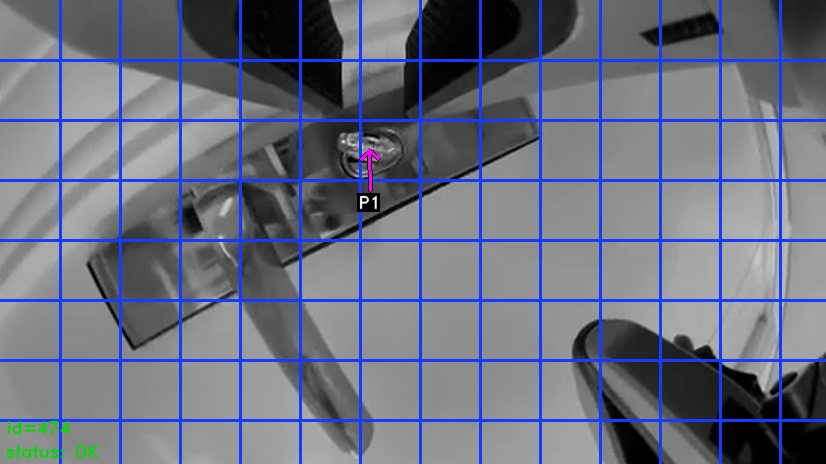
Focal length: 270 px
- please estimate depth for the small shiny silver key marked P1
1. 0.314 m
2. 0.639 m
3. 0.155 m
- 3.
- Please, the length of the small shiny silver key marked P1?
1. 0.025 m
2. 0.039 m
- 2.
